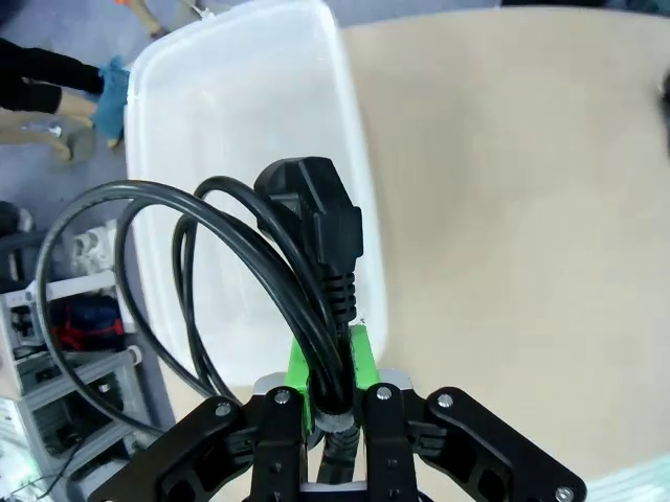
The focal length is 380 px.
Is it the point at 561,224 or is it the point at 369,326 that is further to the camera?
the point at 561,224

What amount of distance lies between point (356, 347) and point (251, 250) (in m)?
0.051

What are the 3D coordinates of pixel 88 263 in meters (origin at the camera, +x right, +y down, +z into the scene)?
(-1.076, 0.023, 1.422)

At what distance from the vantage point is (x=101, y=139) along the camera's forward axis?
1.489m

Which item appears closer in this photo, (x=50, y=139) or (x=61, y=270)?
(x=50, y=139)

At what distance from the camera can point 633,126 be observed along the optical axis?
1.050ft

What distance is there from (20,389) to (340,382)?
135.0 cm

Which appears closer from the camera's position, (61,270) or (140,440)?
(140,440)

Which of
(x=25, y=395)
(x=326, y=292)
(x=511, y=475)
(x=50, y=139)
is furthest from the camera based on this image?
(x=50, y=139)

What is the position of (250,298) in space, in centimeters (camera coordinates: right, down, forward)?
(-9.5, 4.7, 42.6)

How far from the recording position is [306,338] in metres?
0.125

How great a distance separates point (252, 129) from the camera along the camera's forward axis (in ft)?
1.325

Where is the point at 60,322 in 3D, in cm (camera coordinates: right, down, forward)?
(-126.4, 30.0, 141.4)

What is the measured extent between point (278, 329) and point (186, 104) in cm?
28.3

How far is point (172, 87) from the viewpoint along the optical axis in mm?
359

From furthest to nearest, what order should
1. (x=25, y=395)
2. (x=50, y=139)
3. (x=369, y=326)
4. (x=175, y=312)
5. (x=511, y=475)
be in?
(x=50, y=139), (x=25, y=395), (x=175, y=312), (x=369, y=326), (x=511, y=475)

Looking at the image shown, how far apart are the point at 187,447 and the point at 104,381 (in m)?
1.600

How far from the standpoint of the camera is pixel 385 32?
0.370 meters

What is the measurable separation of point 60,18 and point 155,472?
2582 millimetres

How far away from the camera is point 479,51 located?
351mm

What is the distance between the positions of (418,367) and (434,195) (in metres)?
0.187

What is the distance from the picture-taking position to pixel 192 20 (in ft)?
4.459

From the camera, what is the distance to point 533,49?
1.107ft
